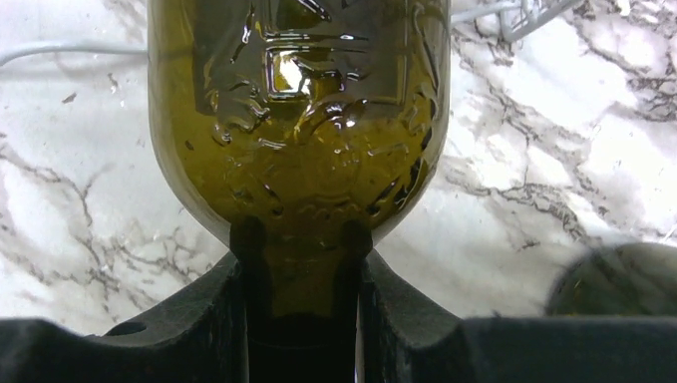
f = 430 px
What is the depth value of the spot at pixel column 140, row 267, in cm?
Around 18.2 cm.
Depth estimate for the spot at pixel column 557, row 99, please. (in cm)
Around 19.2 cm.
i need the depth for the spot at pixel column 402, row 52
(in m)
Around 0.106 m.
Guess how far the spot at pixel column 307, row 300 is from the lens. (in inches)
Around 4.5 in.
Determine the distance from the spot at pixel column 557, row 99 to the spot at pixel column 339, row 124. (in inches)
Around 5.2 in.
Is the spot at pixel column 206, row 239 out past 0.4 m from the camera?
No.
